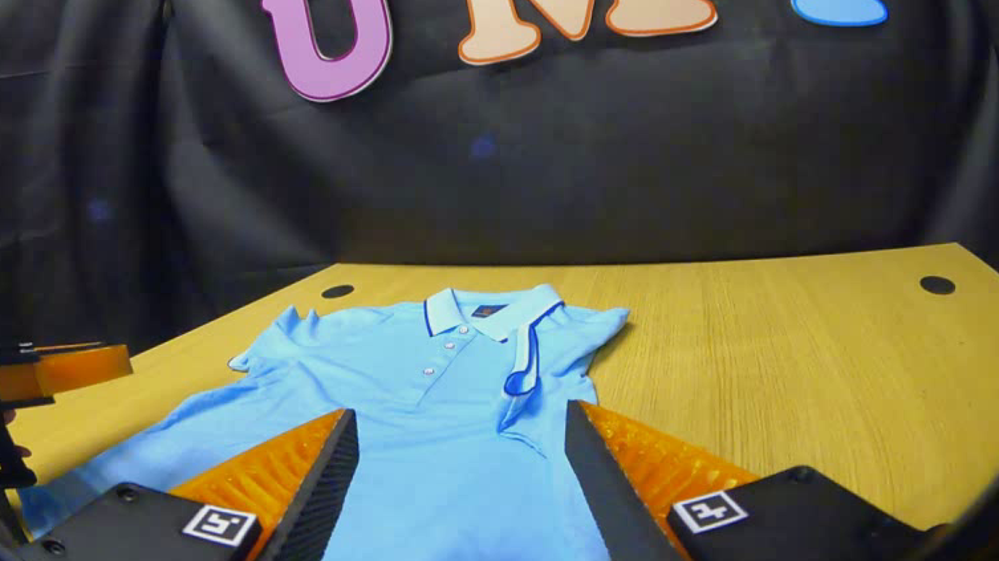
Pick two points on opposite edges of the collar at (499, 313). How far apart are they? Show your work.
Actual span ≈ 14.3 cm
Edges: (426, 317), (547, 311)
Span in the image = √((547 - 426)² + (317 - 311)²) = 121 px
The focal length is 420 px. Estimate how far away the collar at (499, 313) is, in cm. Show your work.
Depth = focal length · actual span / span in the image = 420 · 14.3 / 121 = 49.6 cm
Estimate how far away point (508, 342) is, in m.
0.417
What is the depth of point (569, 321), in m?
0.430
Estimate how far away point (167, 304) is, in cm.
80.6
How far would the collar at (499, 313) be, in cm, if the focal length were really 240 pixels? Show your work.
Depth = focal length · actual span / span in the image = 240 · 14.3 / 121 = 28.4 cm
